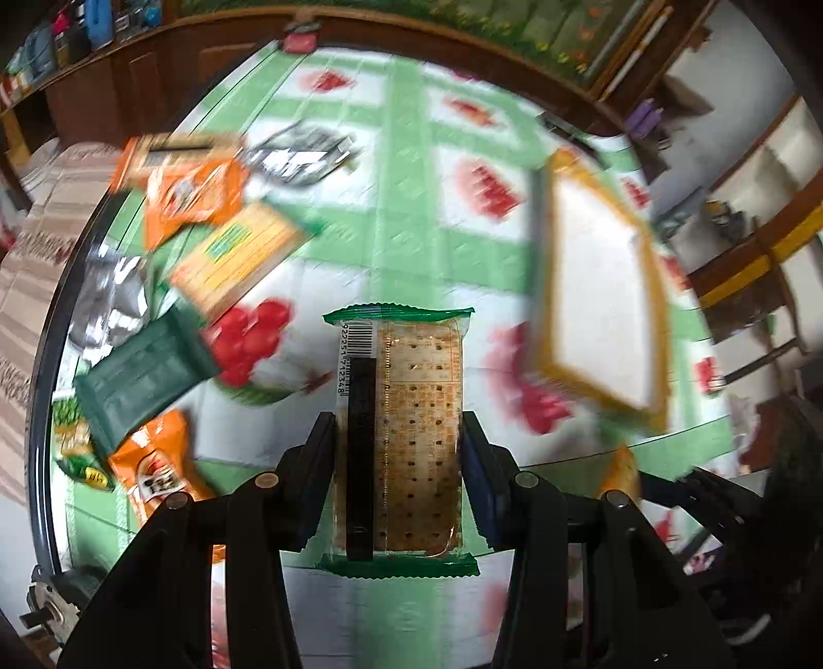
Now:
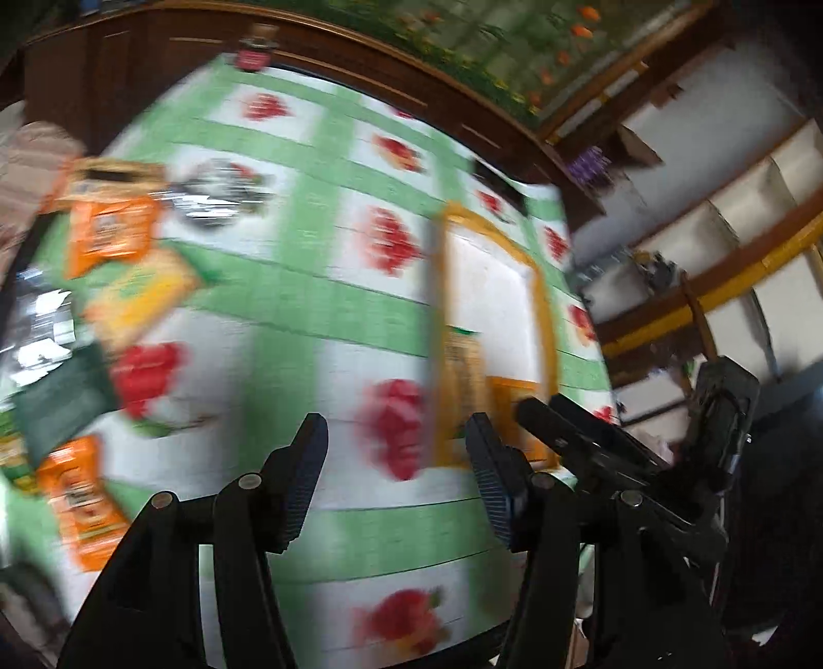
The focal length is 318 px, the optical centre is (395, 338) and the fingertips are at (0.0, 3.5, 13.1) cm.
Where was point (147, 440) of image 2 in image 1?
[249, 410]
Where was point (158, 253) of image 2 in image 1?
[250, 208]
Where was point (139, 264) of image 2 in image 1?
[228, 223]
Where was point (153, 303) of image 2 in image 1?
[253, 258]
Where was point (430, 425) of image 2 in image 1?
[563, 371]
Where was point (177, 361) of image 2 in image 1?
[285, 318]
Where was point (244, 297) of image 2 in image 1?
[355, 246]
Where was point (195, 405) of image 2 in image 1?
[308, 365]
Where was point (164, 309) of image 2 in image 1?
[266, 263]
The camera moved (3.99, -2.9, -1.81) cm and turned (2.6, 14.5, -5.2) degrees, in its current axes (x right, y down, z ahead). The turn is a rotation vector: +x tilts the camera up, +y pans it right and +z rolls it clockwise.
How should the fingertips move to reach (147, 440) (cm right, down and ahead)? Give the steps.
Same point in image 1: (249, 410)
Lens distortion: too large to triangulate
Depth ≈ 15.3 cm
Right of the camera ≈ -16.3 cm
Down from the camera ≈ 6.7 cm
From the fingertips = (right, down, depth) − fingertips = (-16.3, 6.7, 15.3) − (0.0, 3.5, 13.1) = (-16.3, 3.2, 2.2) cm
Would the fingertips close on that exact spot? no
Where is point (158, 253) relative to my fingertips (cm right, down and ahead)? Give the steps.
Same point in image 1: (250, 208)
Lens distortion: large, but it has little effect on this depth
Without the rotation = (250, 208) rotated by (-2.6, -14.5, 5.2) degrees = (157, 187)
Disparity in y = 187 − 253 = -66 px
Pixels from centre = 187 − 338 = -151 px
Depth = (focal length × move down − pixels from centre × move ahead) / disparity = (318 × (-2.9) − (-151) × (-1.81)) / (-66) = (-922.2 − 273.31) / (-66) = -1195.51 / (-66) = 18.1 cm
Right of the camera ≈ -17.6 cm
Down from the camera ≈ -6.3 cm
From the fingertips = (right, down, depth) − fingertips = (-17.6, -6.3, 18.1) − (0.0, 3.5, 13.1) = (-17.6, -9.8, 5.0) cm
Would the fingertips close on that exact spot? no
